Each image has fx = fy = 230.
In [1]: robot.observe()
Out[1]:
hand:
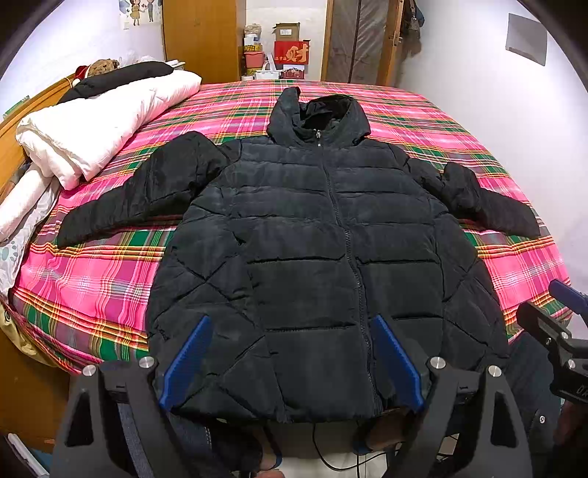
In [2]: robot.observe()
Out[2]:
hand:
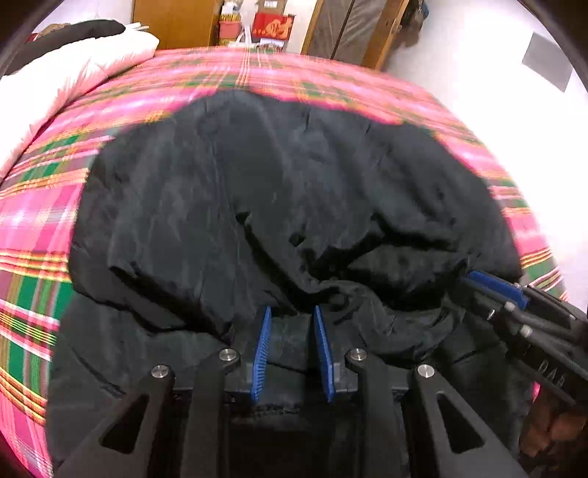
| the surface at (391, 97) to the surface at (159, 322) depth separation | 47.5cm. |
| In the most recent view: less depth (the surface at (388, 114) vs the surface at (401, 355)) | The surface at (401, 355). |
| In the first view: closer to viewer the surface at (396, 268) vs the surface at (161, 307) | The surface at (161, 307). |
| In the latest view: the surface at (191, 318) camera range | 11.0cm. |
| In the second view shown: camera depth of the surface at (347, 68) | 72.0cm. |
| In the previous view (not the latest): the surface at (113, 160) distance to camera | 49.9cm. |
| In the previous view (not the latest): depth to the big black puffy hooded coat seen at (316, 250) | 27.7cm. |
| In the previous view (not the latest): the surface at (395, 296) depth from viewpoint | 24.4cm. |
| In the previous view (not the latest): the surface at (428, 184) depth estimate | 37.4cm. |
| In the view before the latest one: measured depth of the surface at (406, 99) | 85.2cm. |
